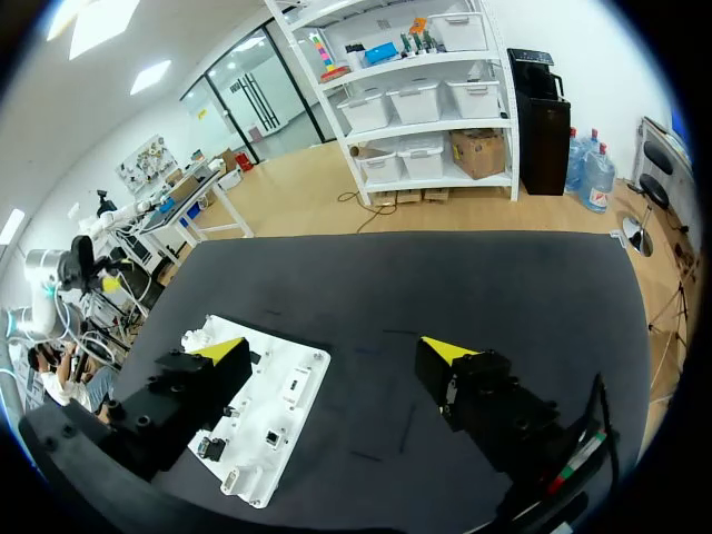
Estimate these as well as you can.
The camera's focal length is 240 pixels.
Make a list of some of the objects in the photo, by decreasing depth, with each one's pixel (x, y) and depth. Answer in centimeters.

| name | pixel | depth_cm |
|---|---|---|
| cardboard box | [230, 164] | 339.0 |
| cardboard box | [386, 198] | 167.6 |
| cardboard box | [404, 196] | 157.9 |
| white storage bin | [387, 167] | 147.3 |
| cardboard box | [439, 194] | 143.6 |
| white metal shelf | [454, 177] | 134.2 |
| white storage bin | [422, 155] | 131.4 |
| white storage bin | [368, 110] | 122.4 |
| cardboard box | [481, 154] | 112.1 |
| white metal shelf | [450, 119] | 106.1 |
| white storage bin | [417, 101] | 104.2 |
| white storage bin | [478, 99] | 86.9 |
| white pegboard | [272, 409] | 25.3 |

